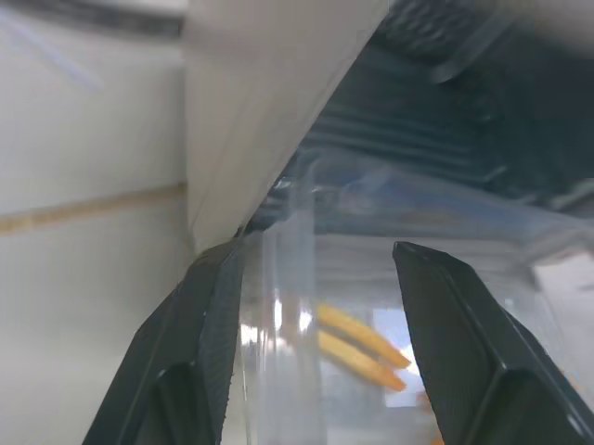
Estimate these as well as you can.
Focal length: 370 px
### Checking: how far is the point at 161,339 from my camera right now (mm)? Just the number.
61

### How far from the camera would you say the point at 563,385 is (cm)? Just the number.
5.8

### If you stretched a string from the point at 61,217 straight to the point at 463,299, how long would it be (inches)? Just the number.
7.3

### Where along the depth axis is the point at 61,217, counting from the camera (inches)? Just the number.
7.1

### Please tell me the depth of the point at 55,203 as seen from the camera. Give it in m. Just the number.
0.182

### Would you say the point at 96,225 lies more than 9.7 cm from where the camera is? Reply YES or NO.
YES.

